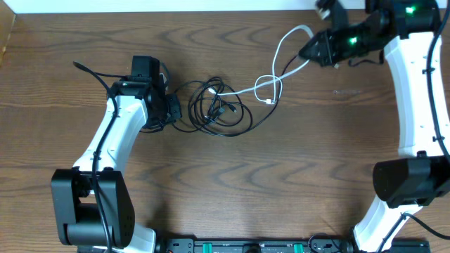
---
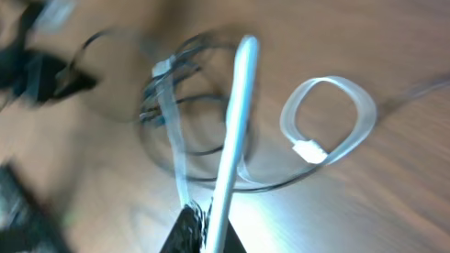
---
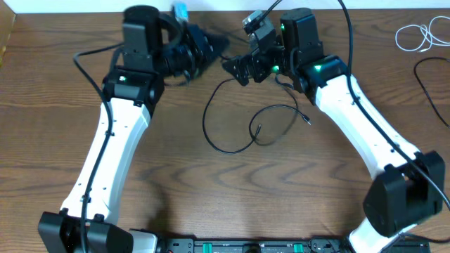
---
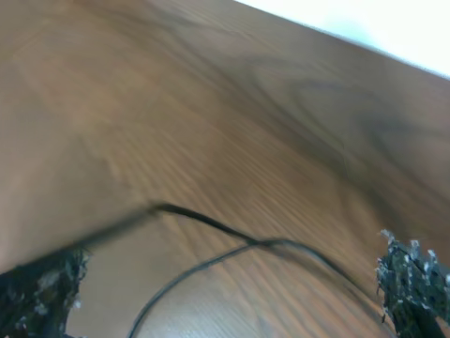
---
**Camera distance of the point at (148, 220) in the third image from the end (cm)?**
44.5 centimetres.

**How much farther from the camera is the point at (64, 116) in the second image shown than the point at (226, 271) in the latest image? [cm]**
24.4 centimetres.

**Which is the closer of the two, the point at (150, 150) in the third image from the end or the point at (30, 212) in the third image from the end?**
The point at (150, 150) in the third image from the end.

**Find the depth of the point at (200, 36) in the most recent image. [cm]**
51.0 centimetres.

